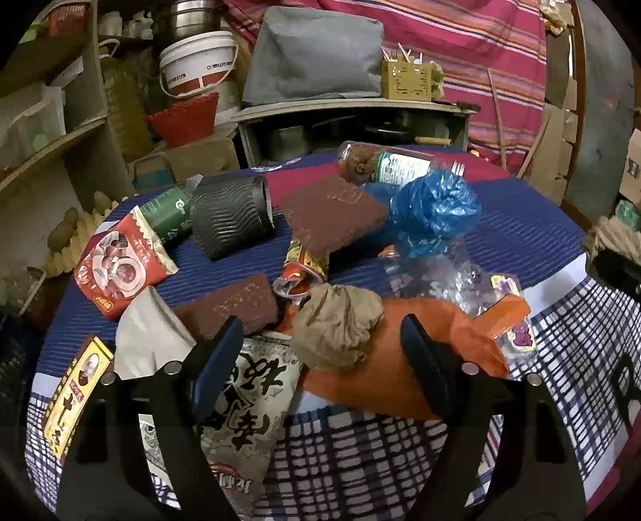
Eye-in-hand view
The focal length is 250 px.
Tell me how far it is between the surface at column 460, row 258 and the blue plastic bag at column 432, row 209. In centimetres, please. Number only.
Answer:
3.9
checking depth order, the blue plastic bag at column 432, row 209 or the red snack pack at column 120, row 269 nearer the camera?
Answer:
blue plastic bag
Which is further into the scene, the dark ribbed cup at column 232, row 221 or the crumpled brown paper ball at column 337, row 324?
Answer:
dark ribbed cup
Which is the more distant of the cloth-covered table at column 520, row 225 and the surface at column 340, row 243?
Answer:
cloth-covered table at column 520, row 225
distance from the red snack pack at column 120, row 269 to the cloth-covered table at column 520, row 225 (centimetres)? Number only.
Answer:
42.6
